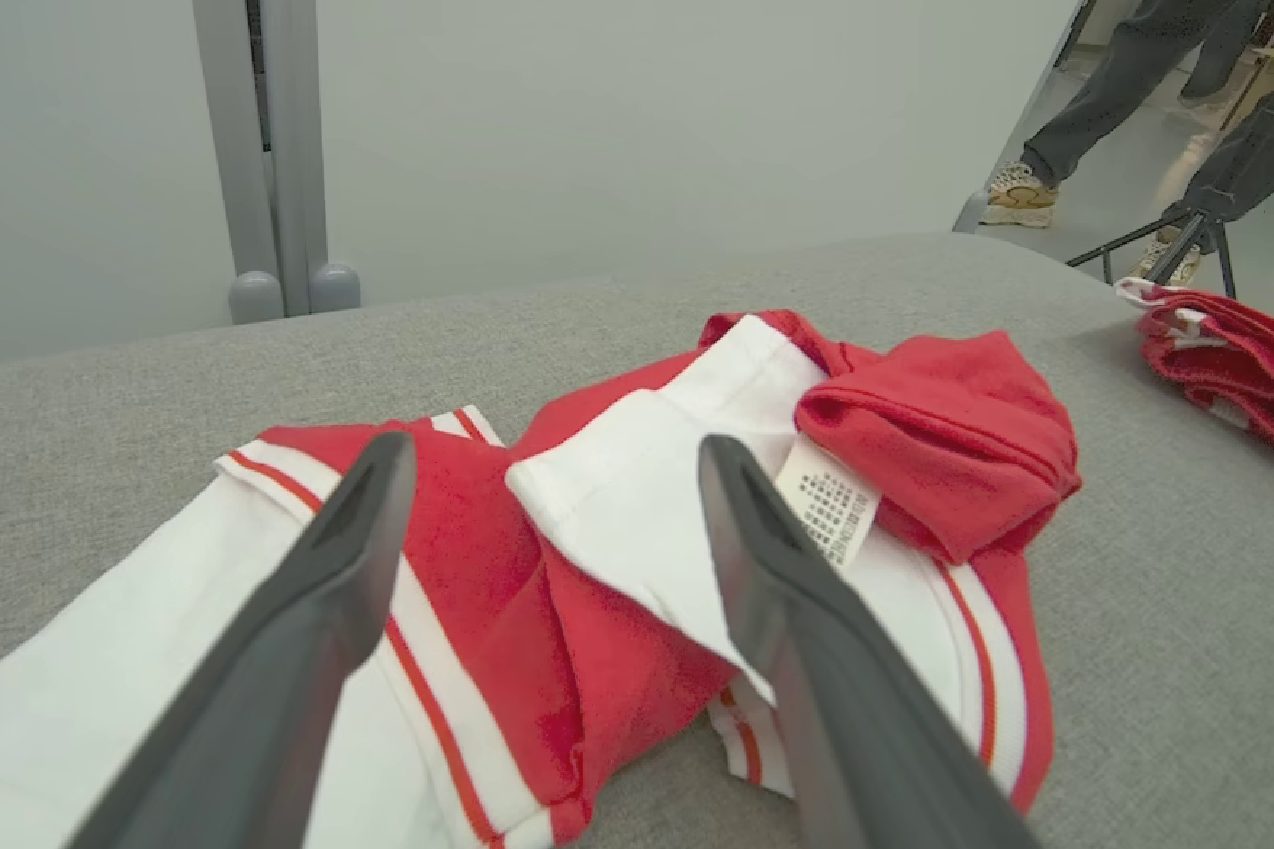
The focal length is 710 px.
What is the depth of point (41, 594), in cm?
18.6
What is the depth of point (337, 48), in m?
0.503
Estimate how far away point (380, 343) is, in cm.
31.4
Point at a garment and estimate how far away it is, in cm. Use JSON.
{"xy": [543, 666], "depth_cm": 16.1}
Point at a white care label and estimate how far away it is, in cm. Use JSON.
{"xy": [833, 499], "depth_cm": 17.6}
